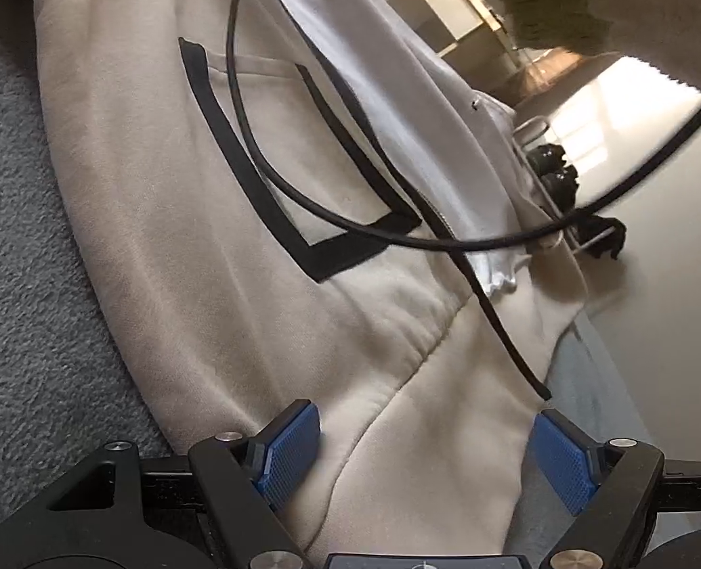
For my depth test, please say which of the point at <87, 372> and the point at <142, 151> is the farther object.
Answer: the point at <142, 151>
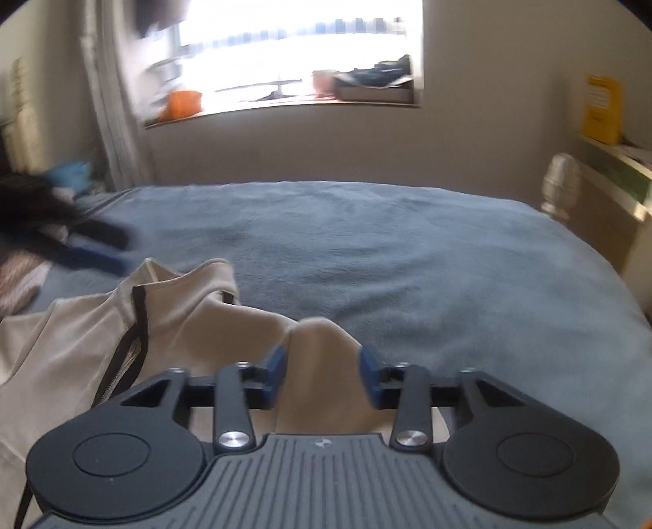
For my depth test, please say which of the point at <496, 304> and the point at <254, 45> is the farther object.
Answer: the point at <254, 45>
